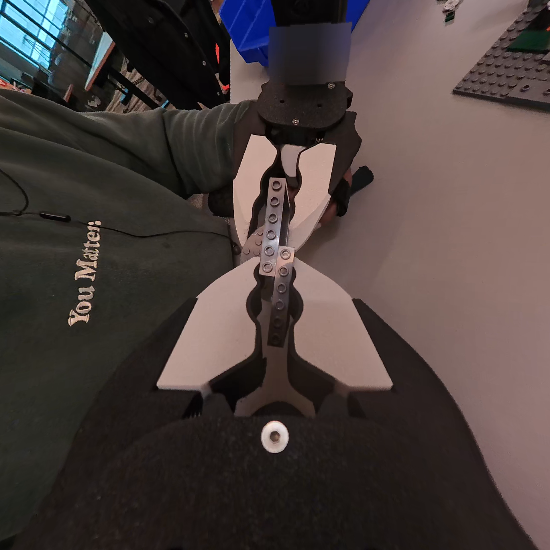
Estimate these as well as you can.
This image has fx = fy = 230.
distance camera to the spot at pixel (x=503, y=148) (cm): 19.5
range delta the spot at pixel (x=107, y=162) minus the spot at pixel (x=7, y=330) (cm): 10.9
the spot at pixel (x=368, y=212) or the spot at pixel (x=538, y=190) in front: spot at pixel (x=538, y=190)
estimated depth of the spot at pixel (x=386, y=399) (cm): 6.0
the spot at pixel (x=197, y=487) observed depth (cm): 4.3
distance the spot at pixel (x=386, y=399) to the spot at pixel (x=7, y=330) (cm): 27.7
